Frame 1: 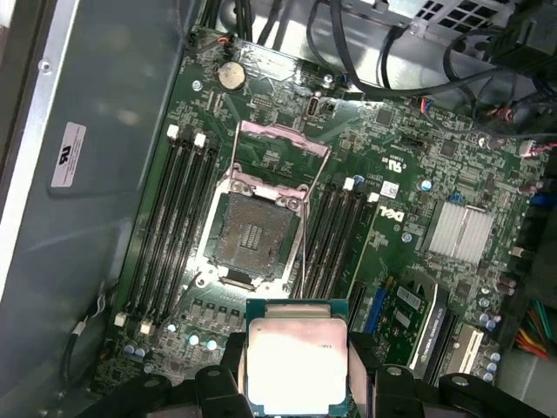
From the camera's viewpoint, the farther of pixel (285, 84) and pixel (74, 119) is pixel (285, 84).
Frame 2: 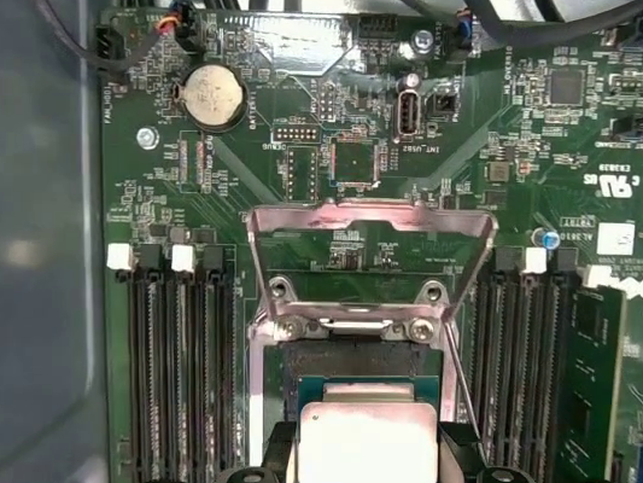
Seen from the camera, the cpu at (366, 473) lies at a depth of 0.143 meters.
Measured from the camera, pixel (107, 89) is 0.170 meters away.
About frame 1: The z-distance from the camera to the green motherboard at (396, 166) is 0.278 meters.
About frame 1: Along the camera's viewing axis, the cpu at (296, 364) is 0.147 meters out.
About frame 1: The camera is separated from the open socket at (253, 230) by 0.274 meters.
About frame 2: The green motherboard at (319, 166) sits 0.171 meters from the camera.
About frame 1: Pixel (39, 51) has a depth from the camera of 0.117 meters.
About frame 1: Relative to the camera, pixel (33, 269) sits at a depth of 0.158 meters.
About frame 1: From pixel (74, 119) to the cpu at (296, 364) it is 0.146 meters.
